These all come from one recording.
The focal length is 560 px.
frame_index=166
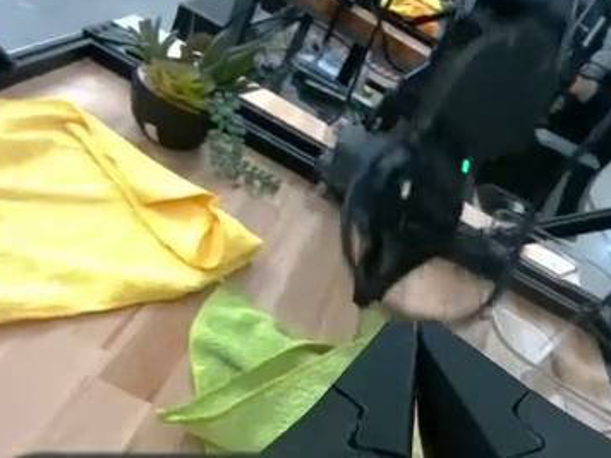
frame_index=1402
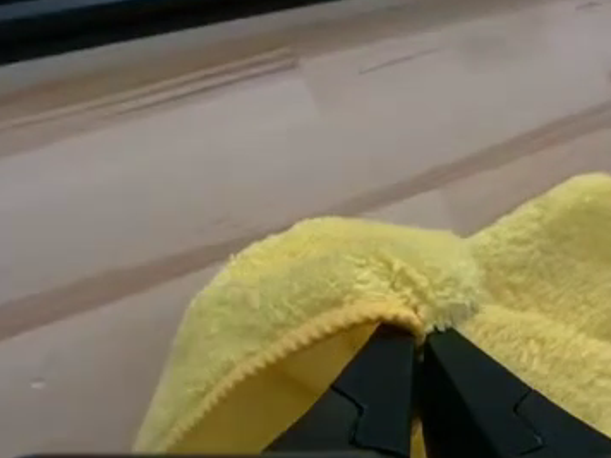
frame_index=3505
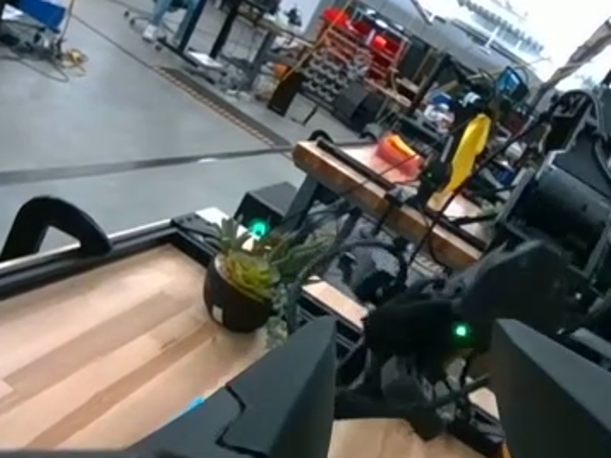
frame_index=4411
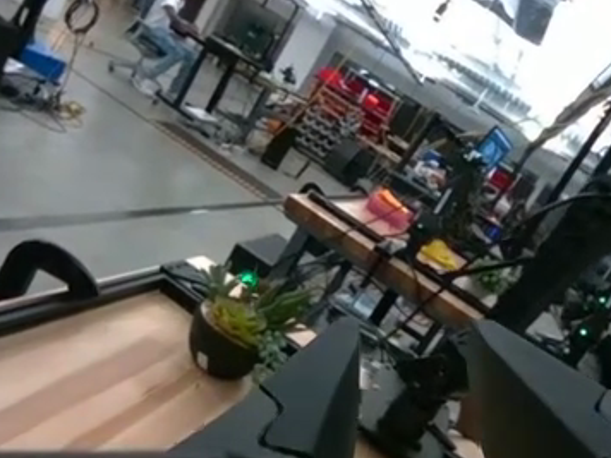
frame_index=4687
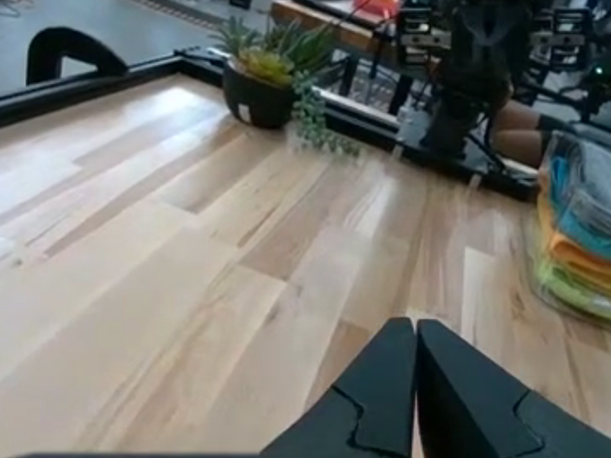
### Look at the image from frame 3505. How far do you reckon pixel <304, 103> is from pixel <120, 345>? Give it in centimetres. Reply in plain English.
I'd say 533.2cm.

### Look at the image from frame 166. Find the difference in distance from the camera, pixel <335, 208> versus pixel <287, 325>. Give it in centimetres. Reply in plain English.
18.0cm more distance.

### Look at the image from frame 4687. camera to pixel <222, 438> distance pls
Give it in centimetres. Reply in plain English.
27.4cm from the camera.

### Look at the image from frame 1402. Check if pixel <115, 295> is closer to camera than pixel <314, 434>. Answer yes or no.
No.

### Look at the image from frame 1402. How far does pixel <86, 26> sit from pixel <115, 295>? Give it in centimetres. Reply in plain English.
Somewhere around 10.1cm.

